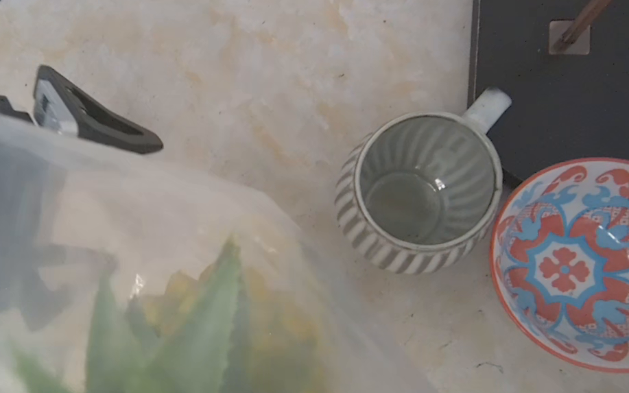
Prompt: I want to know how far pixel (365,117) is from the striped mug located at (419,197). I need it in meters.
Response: 0.078 m

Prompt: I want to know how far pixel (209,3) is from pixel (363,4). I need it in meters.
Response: 0.136 m

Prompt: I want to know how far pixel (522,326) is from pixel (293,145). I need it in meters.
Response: 0.199 m

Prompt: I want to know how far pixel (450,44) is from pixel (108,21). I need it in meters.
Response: 0.307 m

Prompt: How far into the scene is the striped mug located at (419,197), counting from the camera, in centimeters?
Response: 37.6 cm

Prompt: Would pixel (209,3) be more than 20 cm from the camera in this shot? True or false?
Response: True

